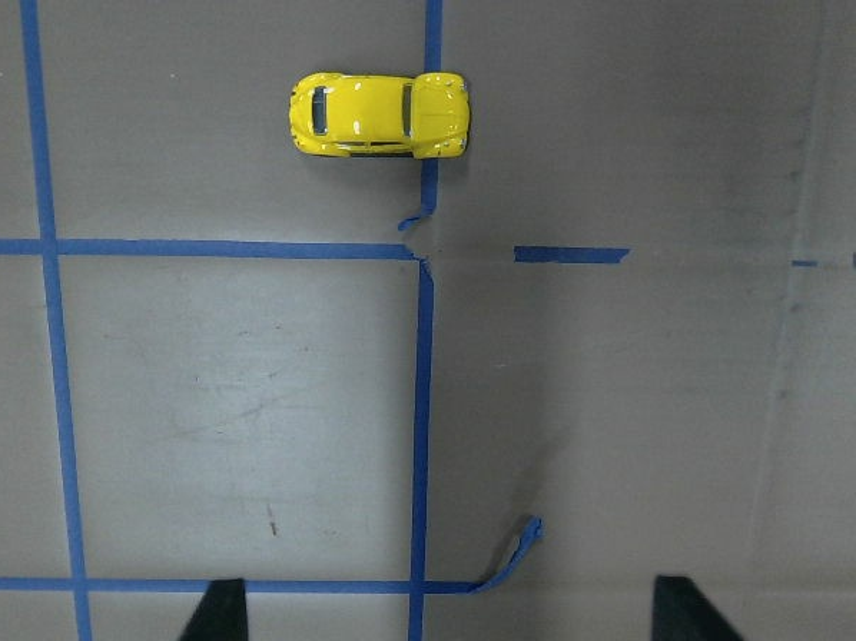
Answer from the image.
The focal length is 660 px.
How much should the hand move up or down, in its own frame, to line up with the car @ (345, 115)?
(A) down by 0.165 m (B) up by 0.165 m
B
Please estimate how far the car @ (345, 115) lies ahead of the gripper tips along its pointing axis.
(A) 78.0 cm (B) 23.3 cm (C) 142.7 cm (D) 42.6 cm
B
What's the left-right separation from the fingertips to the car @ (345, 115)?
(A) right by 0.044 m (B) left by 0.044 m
B
